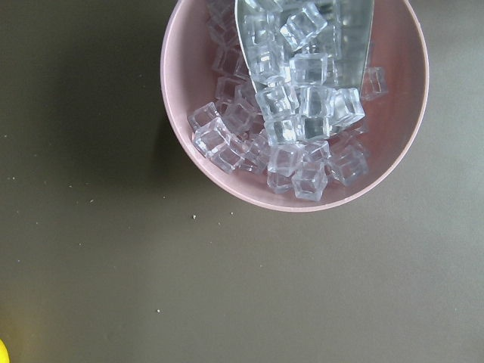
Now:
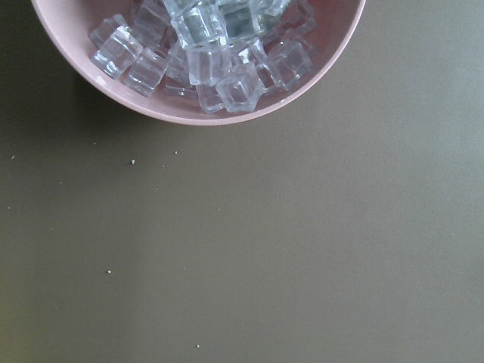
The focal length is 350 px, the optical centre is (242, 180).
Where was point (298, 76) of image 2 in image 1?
[355, 175]
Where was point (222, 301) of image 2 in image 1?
[253, 347]
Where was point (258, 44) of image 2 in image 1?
[326, 146]
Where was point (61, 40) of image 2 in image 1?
[180, 131]
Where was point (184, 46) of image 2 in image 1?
[270, 143]
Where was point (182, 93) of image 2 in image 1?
[250, 169]
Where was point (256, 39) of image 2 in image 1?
[325, 142]
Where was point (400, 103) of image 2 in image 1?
[423, 193]
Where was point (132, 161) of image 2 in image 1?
[194, 216]
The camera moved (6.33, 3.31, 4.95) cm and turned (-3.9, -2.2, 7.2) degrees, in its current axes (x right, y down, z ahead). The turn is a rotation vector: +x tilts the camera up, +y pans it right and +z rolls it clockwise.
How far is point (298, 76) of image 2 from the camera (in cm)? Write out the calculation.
Same point in image 1: (355, 175)
Lens distortion: small
With the camera's turn undone = (355, 175) rotated by (3.9, 2.2, -7.2) degrees = (368, 136)
Disparity in x = 368 − 298 = 70 px
Pixels from centre = 368 − 242 = 126 px
Depth = (focal length × move right − pixels from centre × move ahead) / disparity = (350 × 6.33 − 126 × 4.95) / 70 = (2215.5 − 623.7) / 70 = 1591.8 / 70 = 22.7 cm
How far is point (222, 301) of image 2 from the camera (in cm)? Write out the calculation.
Same point in image 1: (253, 347)
Lens distortion: small
With the camera's turn undone = (253, 347) rotated by (3.9, 2.2, -7.2) degrees = (285, 316)
Disparity in x = 285 − 222 = 63 px
Pixels from centre = 285 − 242 = 43 px
Depth = (focal length × move right − pixels from centre × move ahead) / disparity = (350 × 6.33 − 43 × 4.95) / 63 = (2215.5 − 212.85) / 63 = 2002.65 / 63 = 31.8 cm
